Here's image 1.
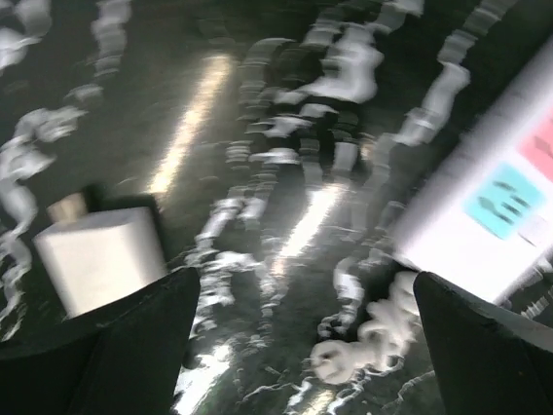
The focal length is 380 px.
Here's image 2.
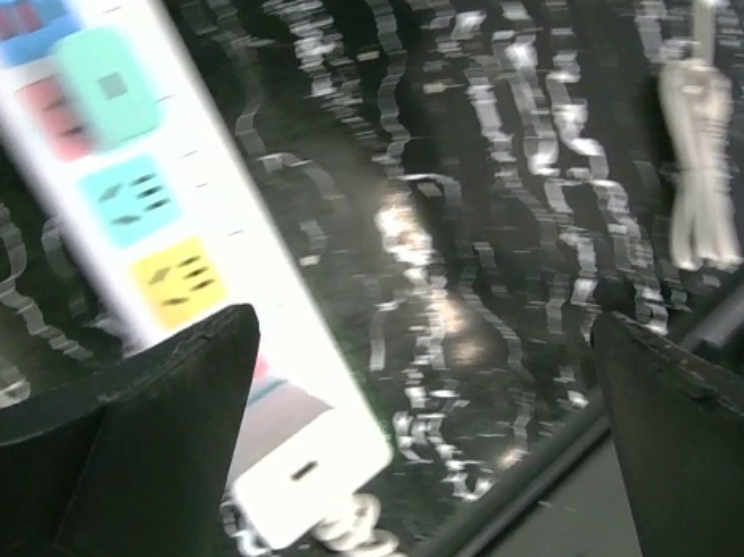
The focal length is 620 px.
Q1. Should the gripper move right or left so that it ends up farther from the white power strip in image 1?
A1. Left.

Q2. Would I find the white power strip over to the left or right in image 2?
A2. Left.

